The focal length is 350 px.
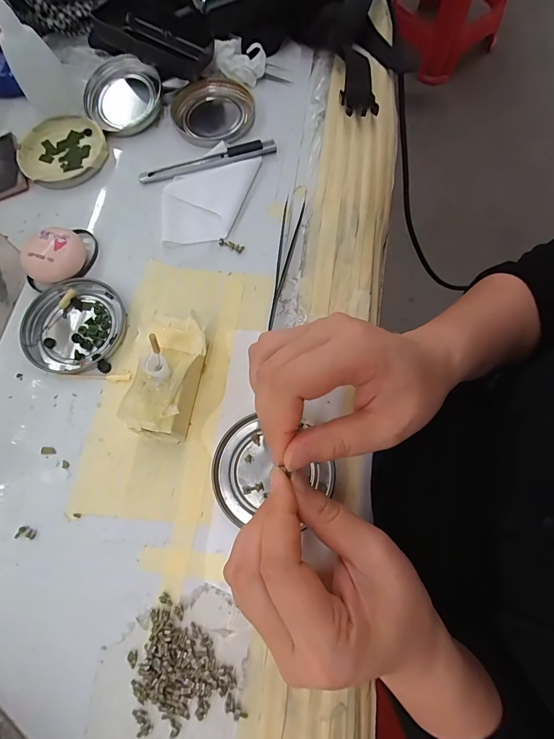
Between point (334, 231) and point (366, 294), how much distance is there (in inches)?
2.34

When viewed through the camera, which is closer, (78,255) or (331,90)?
(78,255)

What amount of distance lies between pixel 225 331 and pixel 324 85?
0.908ft

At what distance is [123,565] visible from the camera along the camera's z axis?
22.4cm

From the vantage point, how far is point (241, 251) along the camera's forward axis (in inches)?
11.62

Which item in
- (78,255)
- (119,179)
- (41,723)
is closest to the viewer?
(41,723)

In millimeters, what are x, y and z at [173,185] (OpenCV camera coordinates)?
(-92, -164, 316)

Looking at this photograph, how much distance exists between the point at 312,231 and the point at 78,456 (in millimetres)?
251

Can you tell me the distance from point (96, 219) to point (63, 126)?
0.114 m

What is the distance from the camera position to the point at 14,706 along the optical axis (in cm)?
20.2

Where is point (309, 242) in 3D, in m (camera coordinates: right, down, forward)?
(0.027, -0.105, 0.292)

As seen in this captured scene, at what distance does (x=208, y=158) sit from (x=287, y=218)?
9.6cm

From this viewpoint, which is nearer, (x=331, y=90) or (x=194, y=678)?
(x=194, y=678)

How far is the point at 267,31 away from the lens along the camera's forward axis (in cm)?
35.9

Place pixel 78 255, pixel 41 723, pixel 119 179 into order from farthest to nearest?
pixel 119 179
pixel 78 255
pixel 41 723

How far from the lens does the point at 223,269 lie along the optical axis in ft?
0.956

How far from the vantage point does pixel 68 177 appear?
0.327m

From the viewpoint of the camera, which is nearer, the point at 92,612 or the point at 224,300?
the point at 92,612

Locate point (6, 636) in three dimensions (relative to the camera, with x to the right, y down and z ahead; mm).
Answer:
(-170, 168, 215)

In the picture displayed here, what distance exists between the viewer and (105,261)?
11.83 inches

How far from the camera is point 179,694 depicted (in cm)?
19.8

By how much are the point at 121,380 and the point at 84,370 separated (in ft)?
0.101

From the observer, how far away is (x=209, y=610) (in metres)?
0.214
